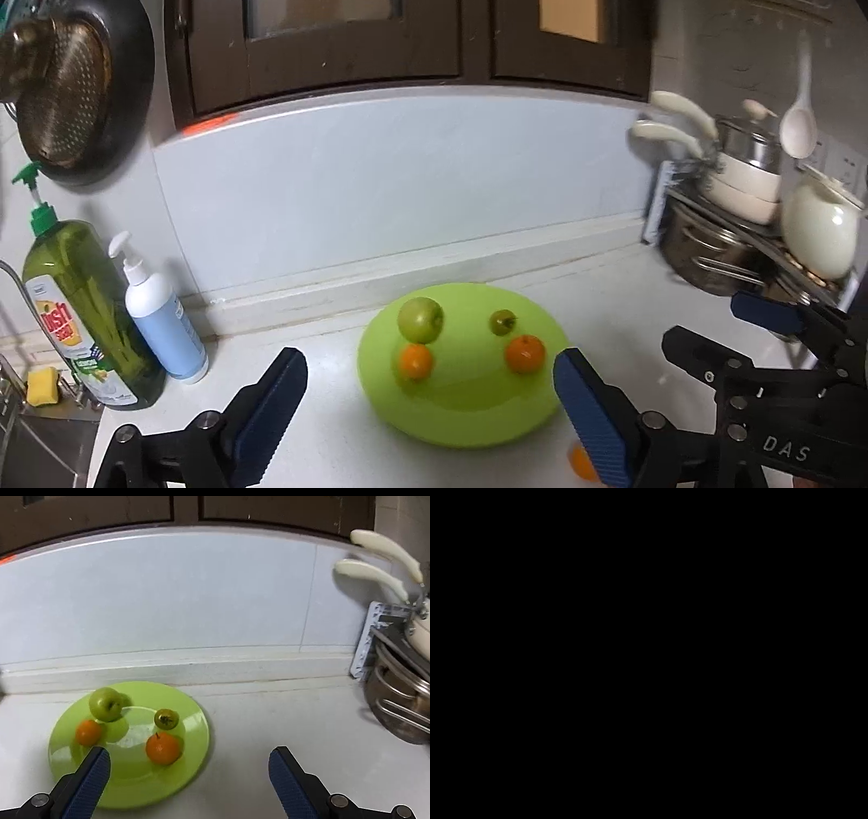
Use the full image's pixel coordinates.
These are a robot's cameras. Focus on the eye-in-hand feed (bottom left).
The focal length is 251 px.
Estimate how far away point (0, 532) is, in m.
0.305
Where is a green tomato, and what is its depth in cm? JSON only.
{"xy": [166, 718], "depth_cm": 33.3}
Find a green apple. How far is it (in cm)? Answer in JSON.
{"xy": [106, 704], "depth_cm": 33.6}
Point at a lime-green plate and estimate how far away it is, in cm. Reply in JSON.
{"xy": [190, 766], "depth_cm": 28.1}
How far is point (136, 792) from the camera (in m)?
0.259
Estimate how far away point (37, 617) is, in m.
0.355
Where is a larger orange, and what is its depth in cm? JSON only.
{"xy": [162, 749], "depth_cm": 28.3}
